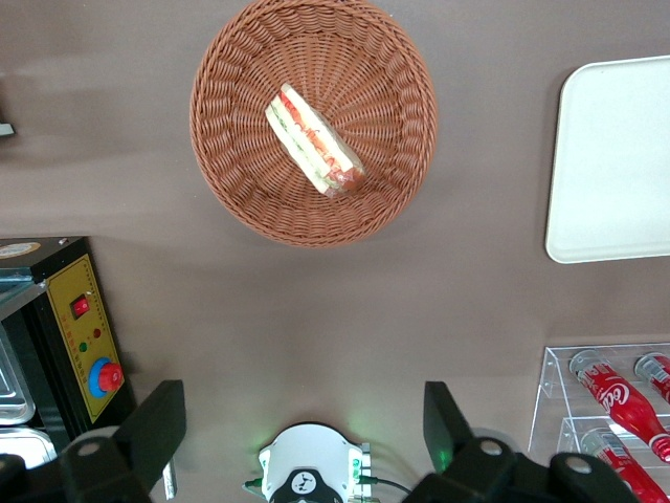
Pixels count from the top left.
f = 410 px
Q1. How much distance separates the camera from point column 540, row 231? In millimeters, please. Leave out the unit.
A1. 580

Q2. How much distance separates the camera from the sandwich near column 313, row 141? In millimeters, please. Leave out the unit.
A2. 444

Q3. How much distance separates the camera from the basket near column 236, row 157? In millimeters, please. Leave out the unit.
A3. 532

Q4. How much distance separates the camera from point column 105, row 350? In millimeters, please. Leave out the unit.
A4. 619

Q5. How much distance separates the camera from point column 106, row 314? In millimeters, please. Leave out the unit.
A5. 641

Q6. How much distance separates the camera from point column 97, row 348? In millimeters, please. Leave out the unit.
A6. 601

